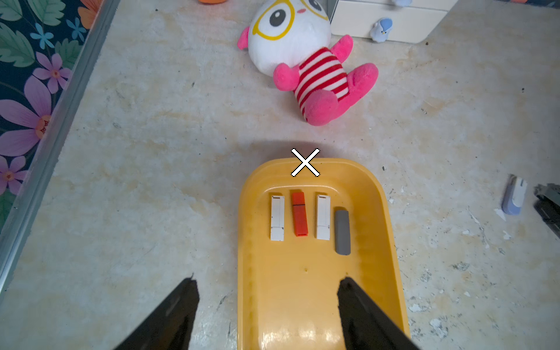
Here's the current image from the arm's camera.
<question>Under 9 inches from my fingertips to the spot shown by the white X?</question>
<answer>yes</answer>
